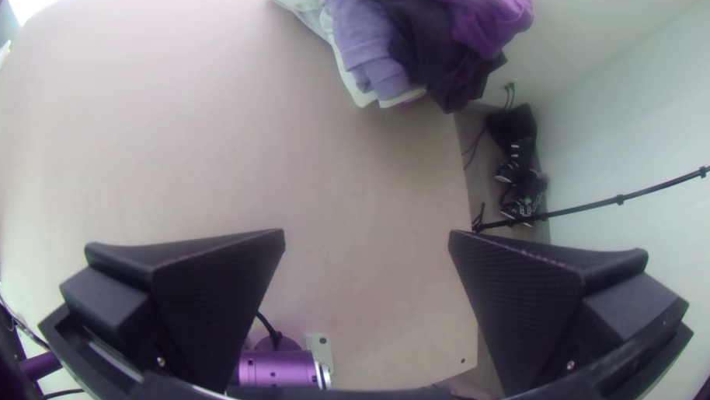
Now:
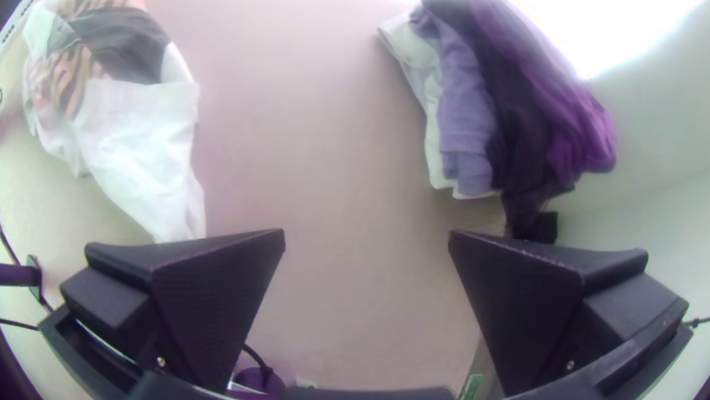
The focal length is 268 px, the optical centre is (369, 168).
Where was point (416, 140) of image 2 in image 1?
[332, 72]
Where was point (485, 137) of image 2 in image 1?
[383, 41]
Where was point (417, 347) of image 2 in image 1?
[408, 264]
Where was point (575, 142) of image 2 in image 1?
[477, 13]
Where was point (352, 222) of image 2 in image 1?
[295, 166]
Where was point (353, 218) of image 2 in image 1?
[295, 162]
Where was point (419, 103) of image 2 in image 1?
[323, 39]
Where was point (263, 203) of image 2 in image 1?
[214, 182]
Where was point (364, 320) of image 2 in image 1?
[343, 253]
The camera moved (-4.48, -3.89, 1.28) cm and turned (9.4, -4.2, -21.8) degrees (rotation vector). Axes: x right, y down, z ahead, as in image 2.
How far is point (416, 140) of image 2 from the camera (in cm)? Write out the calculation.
Same point in image 1: (332, 72)
Lens distortion: small
Corrected for the turn = (332, 72) rotated by (-9.4, 4.2, 21.8) degrees = (381, 116)
Parallax in x = 381 - 416 = -35 px
Pixels from centre = 381 - 369 = 12 px
Depth = (focal length * move right - pixels from centre * move ahead) / parallax = (268 * (-4.48) - 12 * 1.28) / (-35) = (-1200.64 - 15.36) / (-35) = -1216 / (-35) = 34.7 cm
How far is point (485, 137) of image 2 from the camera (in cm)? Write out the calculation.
Same point in image 1: (383, 41)
Lens distortion: too large to triangulate
Estimated depth ~ 25.1 cm
